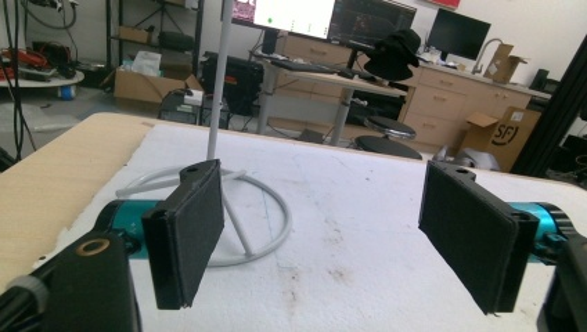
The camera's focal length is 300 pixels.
**Which sits in front relative to the camera, the point at (512, 22) or the point at (157, 264)?
A) the point at (157, 264) B) the point at (512, 22)**
A)

**Do you think the point at (36, 245) or the point at (526, 155) is closer to the camera?
A) the point at (526, 155) B) the point at (36, 245)**
B)

**Farther one, the point at (500, 224) or the point at (119, 69)?
A) the point at (500, 224) B) the point at (119, 69)**
B)

**How far does the camera sit from the point at (389, 130)?
A) 8.2 feet B) 5.8 feet**
B)

